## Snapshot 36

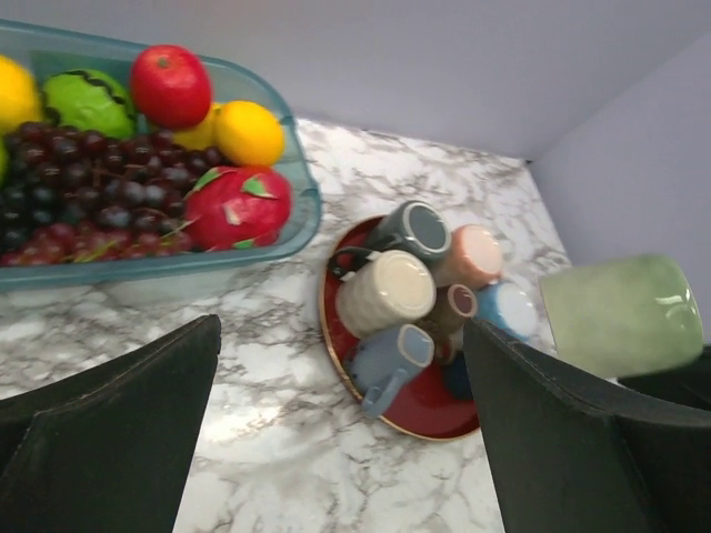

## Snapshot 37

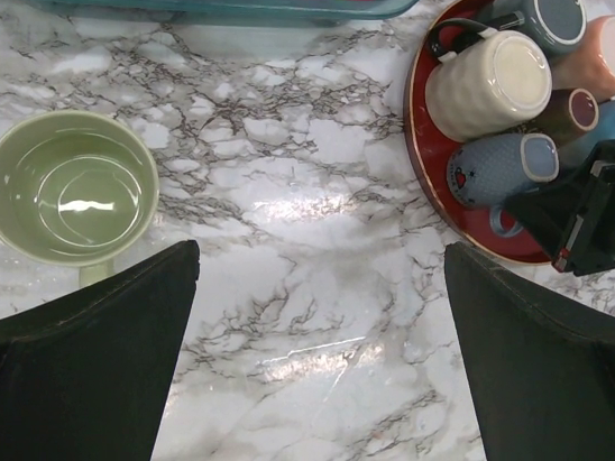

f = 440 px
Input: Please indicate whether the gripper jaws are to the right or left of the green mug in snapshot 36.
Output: Left.
